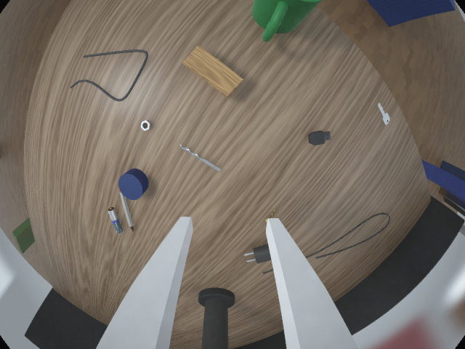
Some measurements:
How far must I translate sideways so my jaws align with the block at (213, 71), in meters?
0.019 m left
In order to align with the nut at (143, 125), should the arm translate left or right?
left
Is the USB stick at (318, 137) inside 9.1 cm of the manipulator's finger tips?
no
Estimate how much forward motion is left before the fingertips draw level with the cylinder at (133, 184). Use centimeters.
roughly 9.9 cm
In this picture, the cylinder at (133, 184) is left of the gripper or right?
left
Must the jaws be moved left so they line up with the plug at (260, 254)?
no
